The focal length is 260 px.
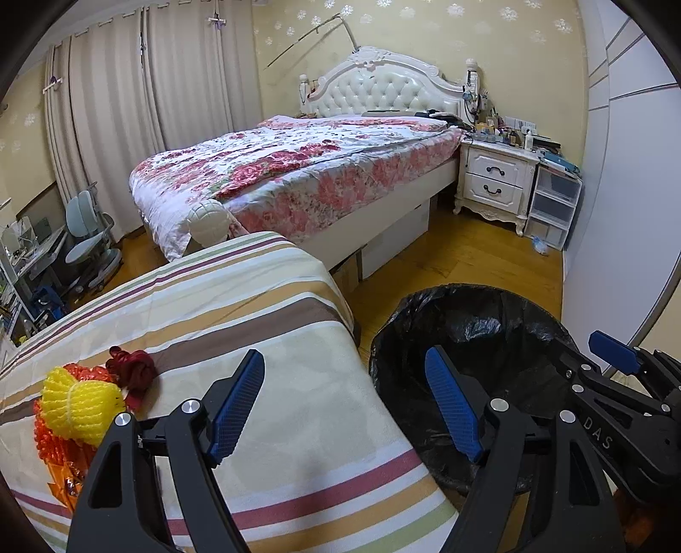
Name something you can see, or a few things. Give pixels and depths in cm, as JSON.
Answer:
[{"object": "black trash bag", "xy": [430, 306], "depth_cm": 31.3}, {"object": "striped cloth", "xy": [256, 306], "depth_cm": 22.9}, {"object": "dark red scrap", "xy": [132, 368], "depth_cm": 14.3}]

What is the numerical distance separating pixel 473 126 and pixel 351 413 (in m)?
2.079

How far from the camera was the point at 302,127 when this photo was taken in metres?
1.704

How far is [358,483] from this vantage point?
11.5 centimetres

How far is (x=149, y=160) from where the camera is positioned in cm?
132.6

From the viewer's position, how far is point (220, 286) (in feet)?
0.847

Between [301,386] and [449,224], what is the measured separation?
166.7 cm

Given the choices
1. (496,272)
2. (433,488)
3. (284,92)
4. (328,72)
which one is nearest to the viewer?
(433,488)

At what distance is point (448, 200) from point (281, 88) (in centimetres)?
245.2

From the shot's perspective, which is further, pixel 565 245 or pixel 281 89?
pixel 281 89

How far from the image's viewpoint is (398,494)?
10.8cm

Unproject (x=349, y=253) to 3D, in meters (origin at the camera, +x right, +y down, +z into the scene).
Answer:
(0.019, -0.123, 0.969)

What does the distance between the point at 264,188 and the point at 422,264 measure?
93.1 centimetres

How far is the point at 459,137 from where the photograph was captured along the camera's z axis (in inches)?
53.13

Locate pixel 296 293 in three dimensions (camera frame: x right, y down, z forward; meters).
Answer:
(-0.044, 0.007, 0.240)

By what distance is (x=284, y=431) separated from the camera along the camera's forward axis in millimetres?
142

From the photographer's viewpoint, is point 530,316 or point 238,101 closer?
point 530,316

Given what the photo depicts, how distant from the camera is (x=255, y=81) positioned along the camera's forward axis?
2.268m
